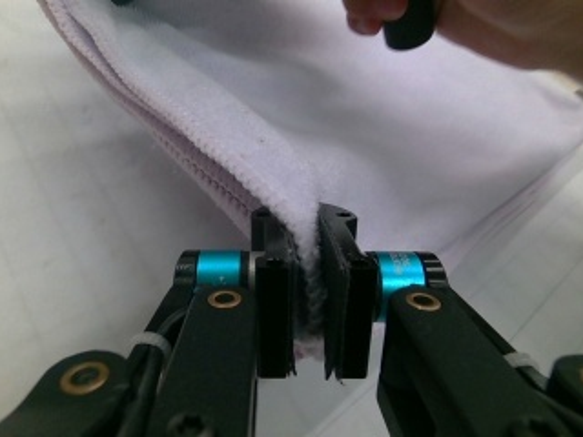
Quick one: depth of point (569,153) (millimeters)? 329 mm
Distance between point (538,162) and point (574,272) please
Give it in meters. 0.091 m
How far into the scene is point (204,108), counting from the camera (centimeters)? 12.1 cm
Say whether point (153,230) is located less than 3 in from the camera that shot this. no
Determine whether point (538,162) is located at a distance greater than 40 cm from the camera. no
